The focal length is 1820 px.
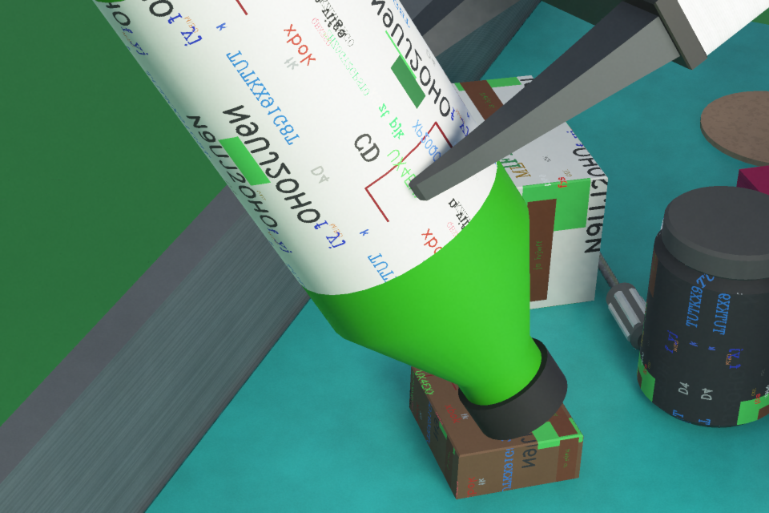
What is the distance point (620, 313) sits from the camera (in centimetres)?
102.9

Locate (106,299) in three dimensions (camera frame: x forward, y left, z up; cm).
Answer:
(228.7, 34.9, -5.4)

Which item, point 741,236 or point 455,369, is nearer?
point 455,369

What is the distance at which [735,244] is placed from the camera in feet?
2.997

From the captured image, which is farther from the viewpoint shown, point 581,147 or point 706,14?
point 581,147

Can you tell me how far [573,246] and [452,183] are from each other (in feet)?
1.889

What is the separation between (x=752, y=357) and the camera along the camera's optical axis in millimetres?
935

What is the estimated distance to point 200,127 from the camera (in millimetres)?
466

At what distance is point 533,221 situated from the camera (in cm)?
101.9

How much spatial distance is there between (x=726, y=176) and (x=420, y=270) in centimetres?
74.3

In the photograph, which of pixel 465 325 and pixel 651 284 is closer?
pixel 465 325

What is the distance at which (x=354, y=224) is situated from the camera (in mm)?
472

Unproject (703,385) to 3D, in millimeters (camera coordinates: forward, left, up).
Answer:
(944, -166, -67)

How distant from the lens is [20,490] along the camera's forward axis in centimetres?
76.6

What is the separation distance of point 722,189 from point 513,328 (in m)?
0.472

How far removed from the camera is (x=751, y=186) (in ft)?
3.718

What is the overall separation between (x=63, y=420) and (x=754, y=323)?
355 mm
